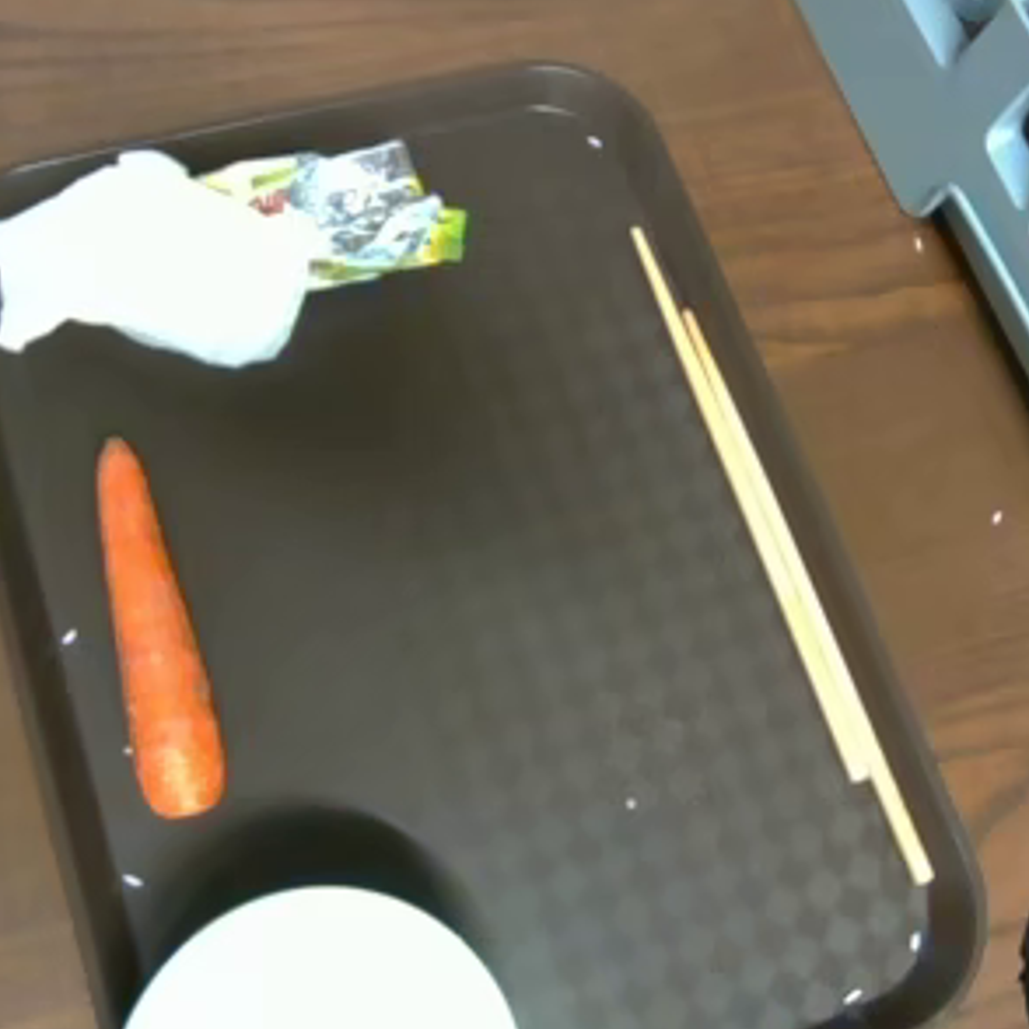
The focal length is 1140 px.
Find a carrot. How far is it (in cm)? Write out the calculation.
Position in the image: (162, 673)
Endpoints: (115, 439), (190, 813)
Span in the image = √((190 − 115)² + (813 − 439)²) = 381 px
True span ≈ 13.6 cm
Distance = focal length × true span ÷ span in the image = 1140 × 13.6 ÷ 381 = 40.7 cm
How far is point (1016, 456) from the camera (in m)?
0.481
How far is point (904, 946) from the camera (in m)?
0.410
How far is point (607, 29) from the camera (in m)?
0.514
